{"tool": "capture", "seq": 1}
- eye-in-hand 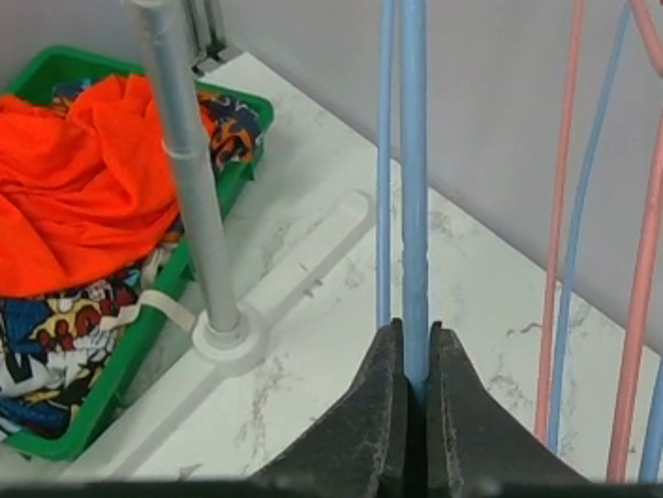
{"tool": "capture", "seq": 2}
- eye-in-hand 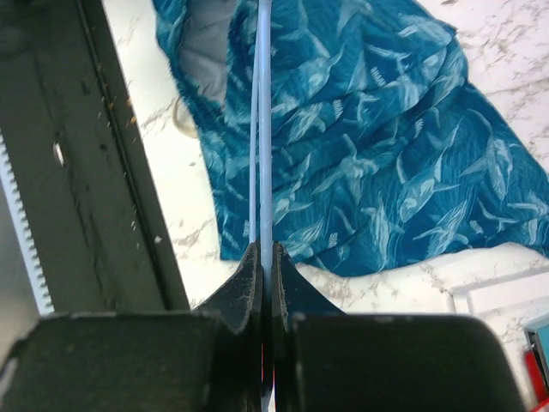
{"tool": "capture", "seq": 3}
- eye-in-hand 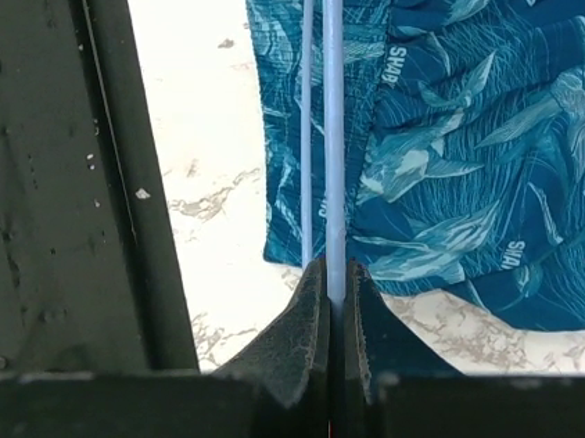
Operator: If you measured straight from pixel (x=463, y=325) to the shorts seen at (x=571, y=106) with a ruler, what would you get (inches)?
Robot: 5.3 inches
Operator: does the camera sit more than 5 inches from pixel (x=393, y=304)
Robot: Yes
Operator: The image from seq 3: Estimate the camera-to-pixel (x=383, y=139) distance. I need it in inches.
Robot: 10.8 inches
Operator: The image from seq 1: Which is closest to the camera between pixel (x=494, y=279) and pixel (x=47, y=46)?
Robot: Pixel (x=494, y=279)
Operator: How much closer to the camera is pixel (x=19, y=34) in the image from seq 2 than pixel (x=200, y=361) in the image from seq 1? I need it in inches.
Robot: 9.3 inches
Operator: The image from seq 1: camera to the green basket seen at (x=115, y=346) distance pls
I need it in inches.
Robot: 22.6 inches
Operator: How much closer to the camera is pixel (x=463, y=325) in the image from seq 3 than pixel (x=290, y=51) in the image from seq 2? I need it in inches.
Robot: 3.8 inches
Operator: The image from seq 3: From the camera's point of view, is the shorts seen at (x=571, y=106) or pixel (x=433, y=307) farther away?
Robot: Pixel (x=433, y=307)
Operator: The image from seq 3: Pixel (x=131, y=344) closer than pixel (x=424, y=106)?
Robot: No
